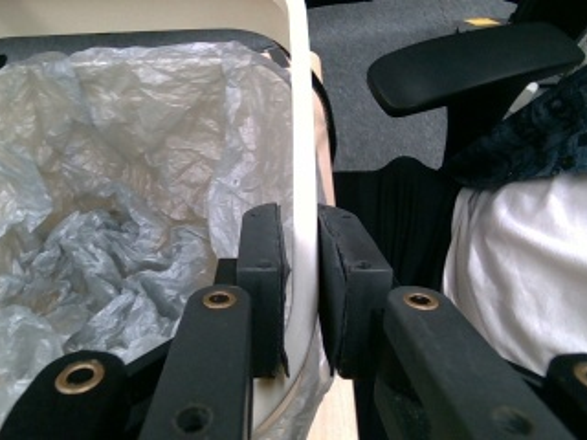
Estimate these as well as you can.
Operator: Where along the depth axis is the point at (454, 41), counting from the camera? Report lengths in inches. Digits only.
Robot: 19.7
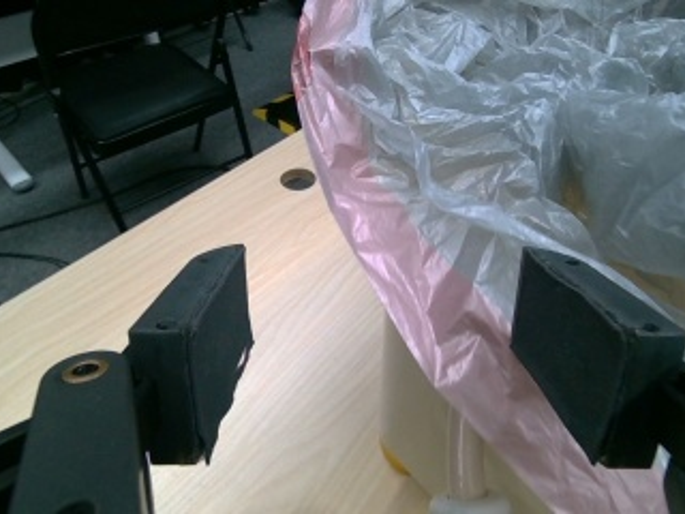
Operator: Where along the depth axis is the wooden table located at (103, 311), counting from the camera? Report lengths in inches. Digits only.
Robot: 19.3
